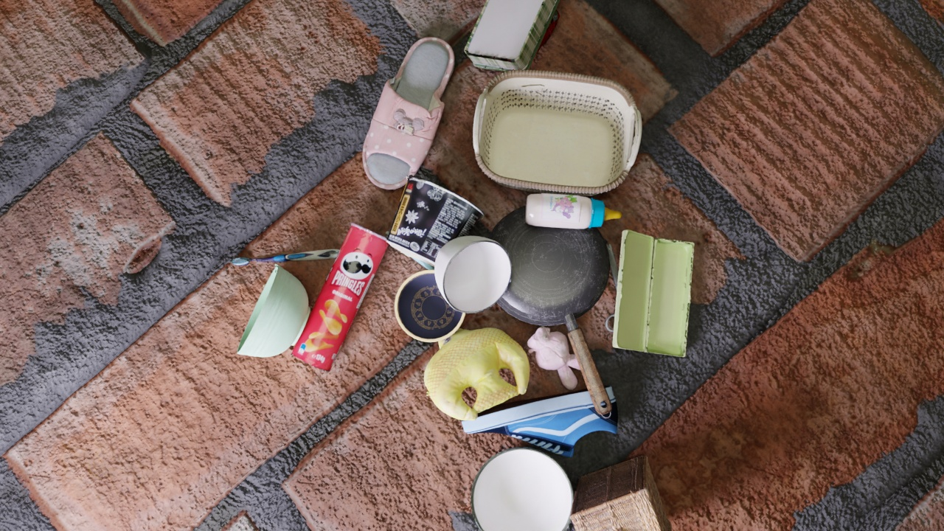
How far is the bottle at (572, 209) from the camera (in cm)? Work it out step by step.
Edges: (525, 208), (621, 215)
Physical size ≈ 14.7 cm
Apparent size = √((621 - 525)² + (215 - 208)²) = 96 px
Focal length ≈ 680 px
Depth = focal length · physical size / apparent size = 680 · 14.7 / 96 = 104.1 cm
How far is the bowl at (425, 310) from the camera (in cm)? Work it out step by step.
Edges: (406, 279), (448, 337)
Physical size ≈ 11.5 cm
Apparent size = √((448 - 406)² + (337 - 279)²) = 72 px
Depth = focal length · physical size / apparent size = 680 · 11.5 / 72 = 108.6 cm
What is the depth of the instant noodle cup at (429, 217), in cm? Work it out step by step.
Edges: (403, 192), (470, 233)
Physical size ≈ 12.3 cm
Apparent size = √((470 - 403)² + (233 - 192)²) = 79 px
Depth = focal length · physical size / apparent size = 680 · 12.3 / 79 = 105.9 cm
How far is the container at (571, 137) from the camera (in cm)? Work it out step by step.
Edges: (472, 132), (642, 132)
Physical size ≈ 26.7 cm
Apparent size = 642 - 472 = 170 px
Depth = focal length · physical size / apparent size = 680 · 26.7 / 170 = 106.8 cm
